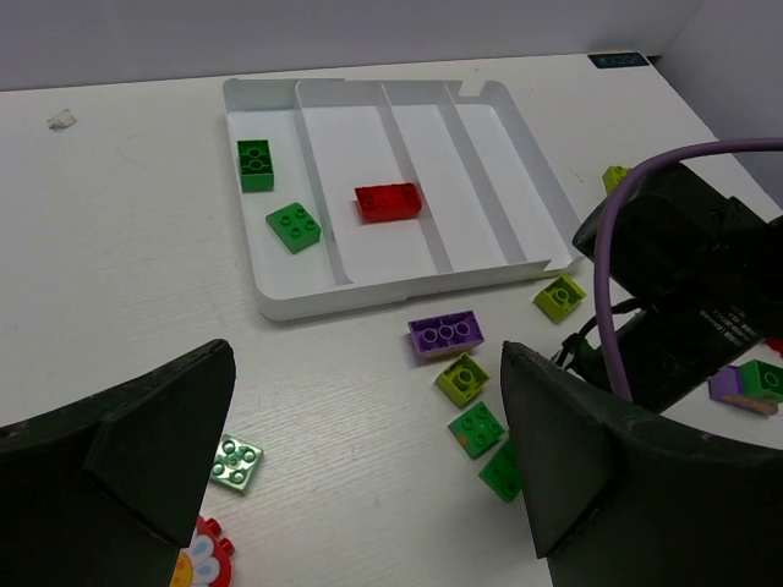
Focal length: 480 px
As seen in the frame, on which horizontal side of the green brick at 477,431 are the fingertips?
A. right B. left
B
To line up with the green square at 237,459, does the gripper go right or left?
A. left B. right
A
